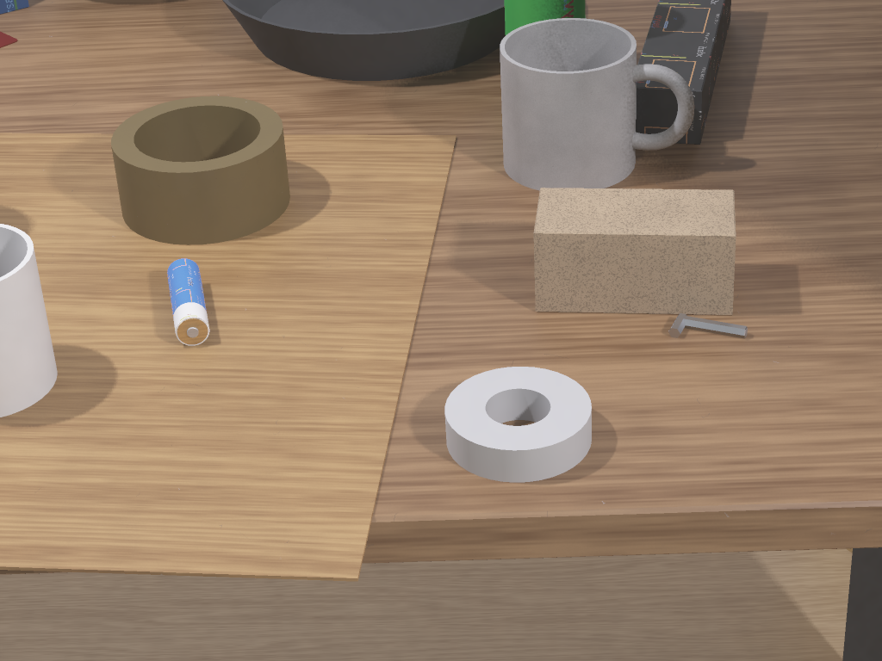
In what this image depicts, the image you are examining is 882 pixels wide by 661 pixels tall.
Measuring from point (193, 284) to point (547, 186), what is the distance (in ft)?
0.778

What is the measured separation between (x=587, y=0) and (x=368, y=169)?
1.003 feet

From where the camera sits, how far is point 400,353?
0.987m

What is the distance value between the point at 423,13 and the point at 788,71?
27.7cm

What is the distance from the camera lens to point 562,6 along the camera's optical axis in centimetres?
119.6

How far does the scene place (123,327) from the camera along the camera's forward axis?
102.2 cm

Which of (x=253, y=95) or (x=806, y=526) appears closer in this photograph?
(x=806, y=526)

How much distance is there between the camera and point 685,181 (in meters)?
1.138

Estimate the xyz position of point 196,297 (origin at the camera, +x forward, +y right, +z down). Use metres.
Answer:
(1.013, -0.133, -0.018)

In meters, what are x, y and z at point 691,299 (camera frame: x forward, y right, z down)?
(1.002, 0.135, -0.017)

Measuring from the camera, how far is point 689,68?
1.186m

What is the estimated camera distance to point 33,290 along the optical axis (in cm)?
94.3

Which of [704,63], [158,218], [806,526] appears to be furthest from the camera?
[704,63]

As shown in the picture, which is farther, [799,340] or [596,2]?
[596,2]

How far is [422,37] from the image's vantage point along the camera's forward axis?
4.099 ft

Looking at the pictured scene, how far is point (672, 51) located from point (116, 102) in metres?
0.379

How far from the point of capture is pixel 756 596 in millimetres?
2132
